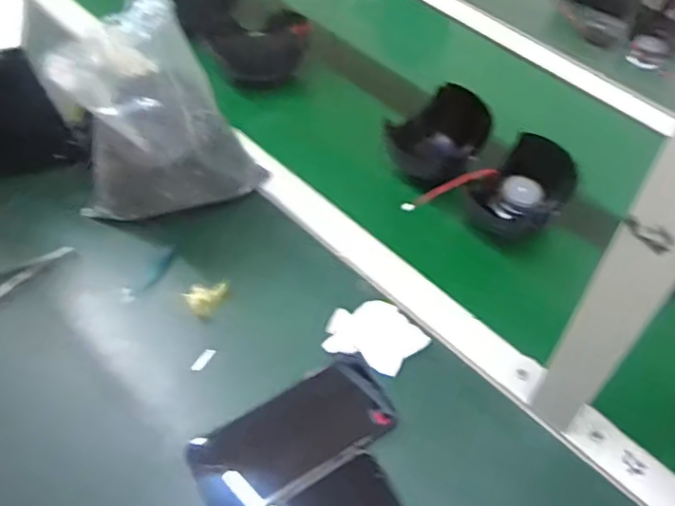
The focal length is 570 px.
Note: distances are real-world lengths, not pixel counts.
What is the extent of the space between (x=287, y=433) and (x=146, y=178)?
28.8 centimetres

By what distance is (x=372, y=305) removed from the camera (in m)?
0.539

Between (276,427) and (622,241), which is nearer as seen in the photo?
(622,241)

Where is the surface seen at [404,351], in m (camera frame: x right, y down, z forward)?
(0.066, 0.092, 0.524)

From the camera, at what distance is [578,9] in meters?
0.929

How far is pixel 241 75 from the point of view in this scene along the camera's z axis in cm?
78.3

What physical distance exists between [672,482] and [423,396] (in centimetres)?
22.5

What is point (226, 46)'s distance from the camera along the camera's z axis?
76.2 cm

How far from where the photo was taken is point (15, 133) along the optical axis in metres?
0.675

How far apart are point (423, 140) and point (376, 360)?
303mm

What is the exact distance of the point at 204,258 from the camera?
61.4cm

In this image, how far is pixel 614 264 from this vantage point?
0.321 metres

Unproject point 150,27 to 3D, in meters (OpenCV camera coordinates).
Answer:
(-0.152, -0.191, 0.530)

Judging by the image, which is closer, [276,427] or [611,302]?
[611,302]

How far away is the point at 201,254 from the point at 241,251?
0.039 meters

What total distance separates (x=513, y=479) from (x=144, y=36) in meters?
0.504

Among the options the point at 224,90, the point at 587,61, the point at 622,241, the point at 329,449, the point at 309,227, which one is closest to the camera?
the point at 622,241

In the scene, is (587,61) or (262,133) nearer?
(262,133)

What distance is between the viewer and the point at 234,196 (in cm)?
63.6

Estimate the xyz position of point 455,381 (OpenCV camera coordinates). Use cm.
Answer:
(11.1, 11.8, 51.1)

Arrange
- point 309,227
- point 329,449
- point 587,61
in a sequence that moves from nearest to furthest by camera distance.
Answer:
point 329,449, point 309,227, point 587,61

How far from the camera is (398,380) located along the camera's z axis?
0.514m

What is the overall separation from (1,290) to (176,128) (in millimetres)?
227
